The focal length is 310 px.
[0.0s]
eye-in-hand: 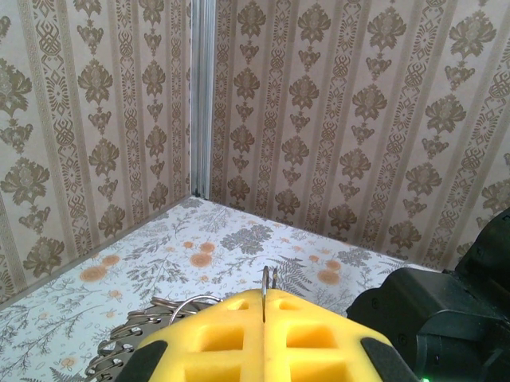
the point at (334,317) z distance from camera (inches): 3
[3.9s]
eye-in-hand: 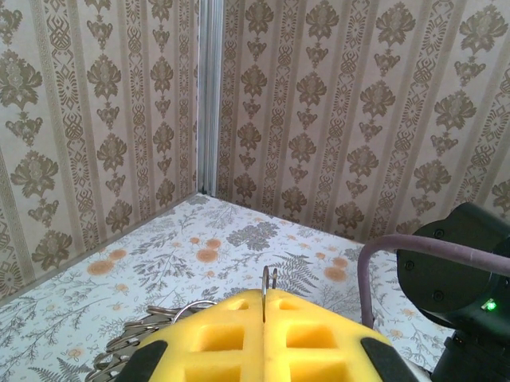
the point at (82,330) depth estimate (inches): 16
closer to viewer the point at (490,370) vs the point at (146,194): point at (490,370)
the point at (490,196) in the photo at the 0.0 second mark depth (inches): 24
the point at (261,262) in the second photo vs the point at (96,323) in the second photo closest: point at (96,323) in the second photo
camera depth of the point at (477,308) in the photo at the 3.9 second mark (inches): 6
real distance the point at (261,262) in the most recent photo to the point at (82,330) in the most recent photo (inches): 12
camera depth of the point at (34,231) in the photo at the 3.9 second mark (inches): 19
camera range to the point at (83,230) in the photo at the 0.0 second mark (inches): 23
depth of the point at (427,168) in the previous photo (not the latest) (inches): 25
